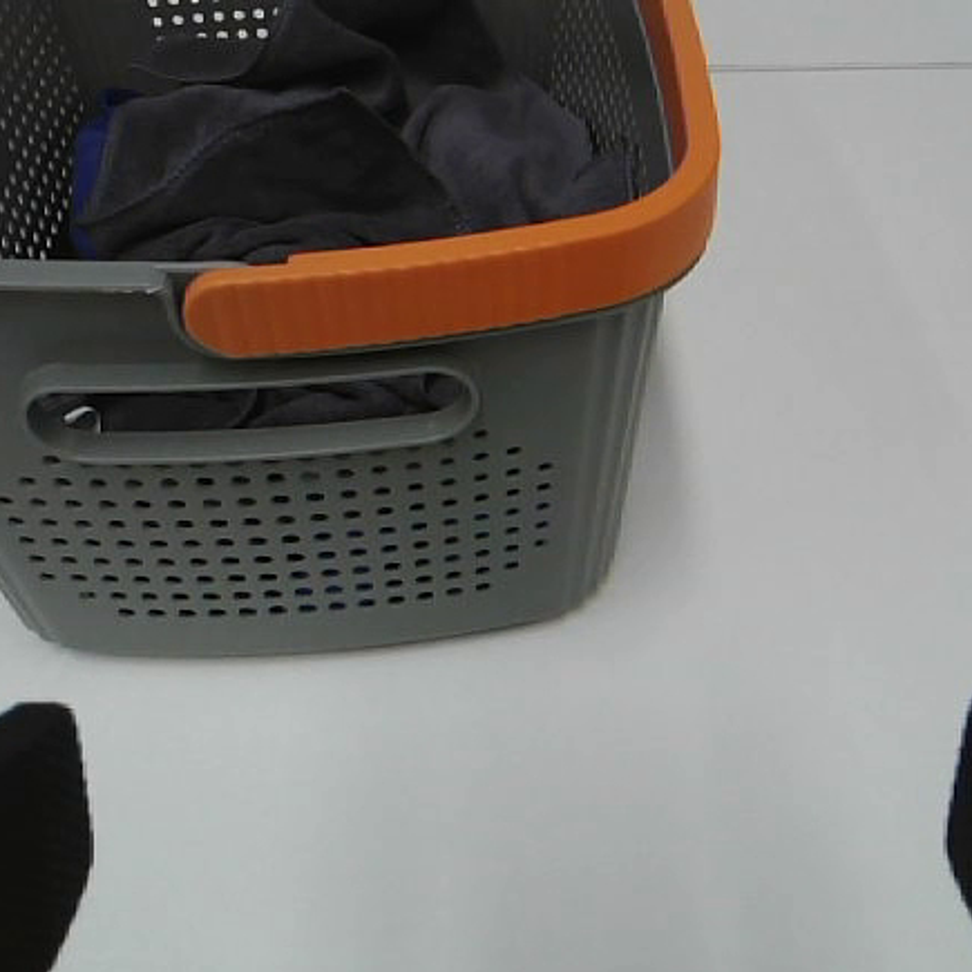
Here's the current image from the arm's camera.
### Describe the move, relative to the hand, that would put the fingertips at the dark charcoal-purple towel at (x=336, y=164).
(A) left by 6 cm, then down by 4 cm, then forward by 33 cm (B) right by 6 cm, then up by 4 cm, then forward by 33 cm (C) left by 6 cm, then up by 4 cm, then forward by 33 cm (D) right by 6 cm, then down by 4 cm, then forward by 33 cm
(C) left by 6 cm, then up by 4 cm, then forward by 33 cm

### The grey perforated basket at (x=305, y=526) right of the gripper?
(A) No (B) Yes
(A) No

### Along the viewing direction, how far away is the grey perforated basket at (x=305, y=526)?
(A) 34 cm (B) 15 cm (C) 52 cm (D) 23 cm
(A) 34 cm

